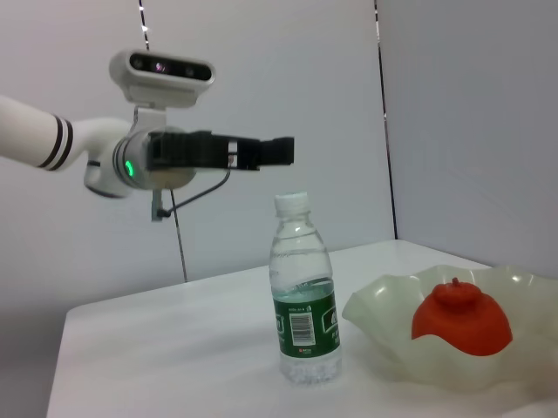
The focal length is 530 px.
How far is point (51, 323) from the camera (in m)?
0.85
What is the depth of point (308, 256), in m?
0.48
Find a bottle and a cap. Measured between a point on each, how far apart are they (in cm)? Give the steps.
Bottle: at (301, 279), depth: about 48.0 cm
Cap: at (291, 204), depth: about 47.8 cm
Gap in the image plane: about 6.9 cm
Depth gap = 48.0 - 47.8 = 0.2 cm
Distance = sqrt(gap in the image plane^2 + depth gap^2) = sqrt(6.9^2 + 0.2^2) = 6.9 cm
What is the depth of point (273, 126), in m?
0.93
